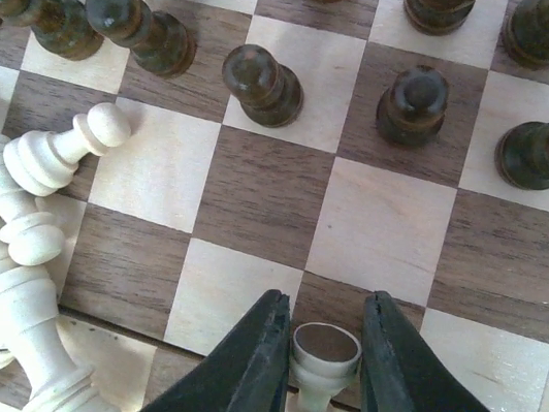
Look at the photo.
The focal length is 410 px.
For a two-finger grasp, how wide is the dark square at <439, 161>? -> 3.0cm
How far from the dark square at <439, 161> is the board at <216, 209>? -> 5.7cm
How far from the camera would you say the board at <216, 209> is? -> 10.3cm
